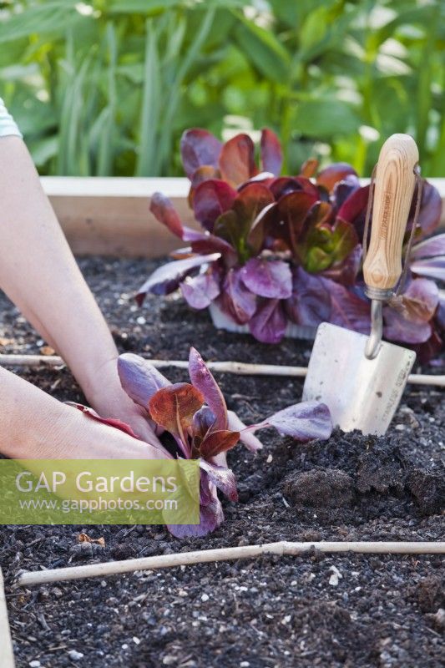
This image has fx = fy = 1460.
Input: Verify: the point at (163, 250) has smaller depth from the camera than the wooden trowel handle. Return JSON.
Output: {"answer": false}
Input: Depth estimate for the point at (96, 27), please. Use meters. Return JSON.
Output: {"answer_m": 1.99}
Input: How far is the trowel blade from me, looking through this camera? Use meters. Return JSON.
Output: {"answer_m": 1.34}
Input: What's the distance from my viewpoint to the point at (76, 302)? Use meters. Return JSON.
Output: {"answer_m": 1.32}
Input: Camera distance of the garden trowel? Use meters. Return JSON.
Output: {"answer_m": 1.35}
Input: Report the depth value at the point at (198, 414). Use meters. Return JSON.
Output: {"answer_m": 1.19}
